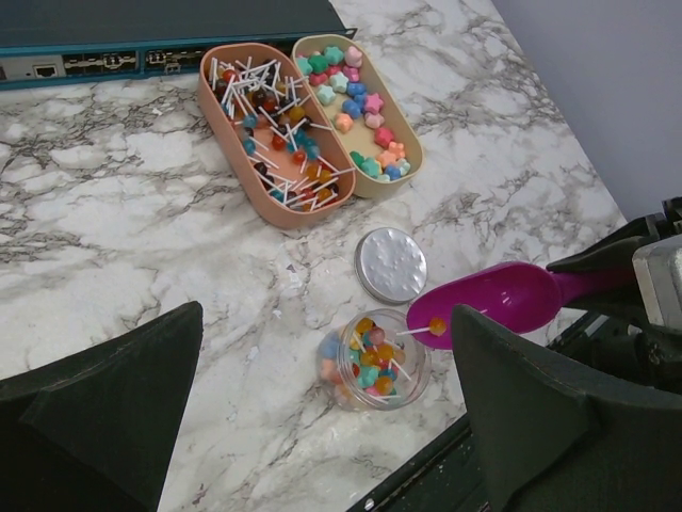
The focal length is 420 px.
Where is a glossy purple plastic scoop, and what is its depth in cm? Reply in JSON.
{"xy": [517, 293], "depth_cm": 33.7}
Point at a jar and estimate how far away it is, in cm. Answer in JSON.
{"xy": [352, 383], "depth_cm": 33.7}
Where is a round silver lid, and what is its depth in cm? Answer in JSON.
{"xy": [389, 258], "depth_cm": 44.2}
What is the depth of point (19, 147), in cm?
33.3
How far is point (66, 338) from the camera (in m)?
0.304
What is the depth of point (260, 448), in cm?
33.5
